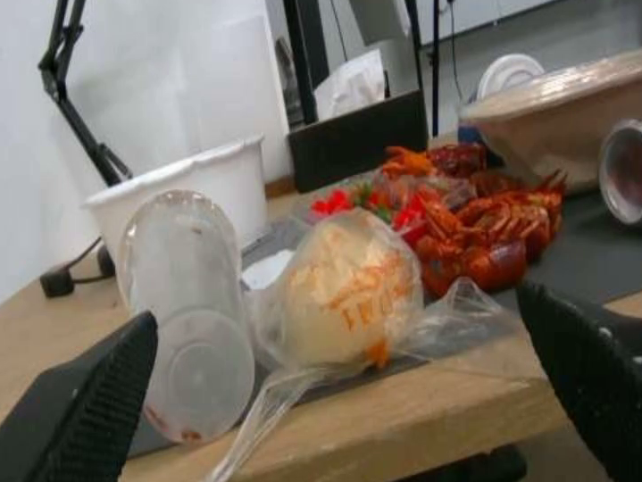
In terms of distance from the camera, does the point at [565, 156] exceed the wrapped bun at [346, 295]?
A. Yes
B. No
A. Yes

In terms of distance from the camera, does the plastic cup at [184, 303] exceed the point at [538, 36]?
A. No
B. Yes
A. No

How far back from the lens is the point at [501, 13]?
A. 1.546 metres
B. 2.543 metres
B. 2.543 metres

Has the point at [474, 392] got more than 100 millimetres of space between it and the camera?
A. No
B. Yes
B. Yes

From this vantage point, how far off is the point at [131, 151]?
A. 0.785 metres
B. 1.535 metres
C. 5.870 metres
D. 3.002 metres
A. 0.785 metres

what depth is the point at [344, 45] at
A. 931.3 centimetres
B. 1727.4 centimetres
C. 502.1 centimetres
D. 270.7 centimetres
D. 270.7 centimetres

